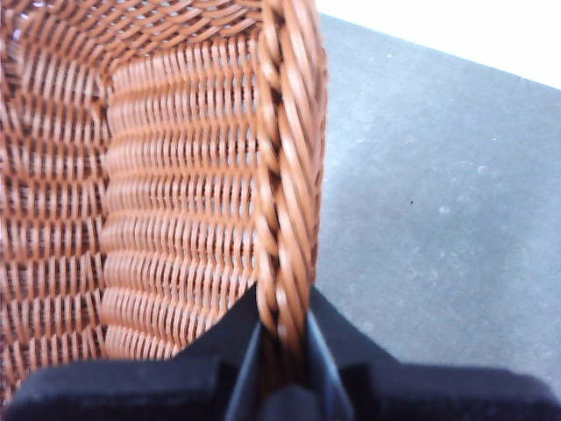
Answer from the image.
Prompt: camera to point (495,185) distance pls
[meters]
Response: 0.52m.

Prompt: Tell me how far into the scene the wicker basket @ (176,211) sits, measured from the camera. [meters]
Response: 0.20m.

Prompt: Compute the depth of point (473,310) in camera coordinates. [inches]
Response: 17in.

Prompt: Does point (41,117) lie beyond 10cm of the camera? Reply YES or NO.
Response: YES.

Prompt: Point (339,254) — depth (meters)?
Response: 0.49m.

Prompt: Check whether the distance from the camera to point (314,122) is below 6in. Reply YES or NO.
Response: YES.

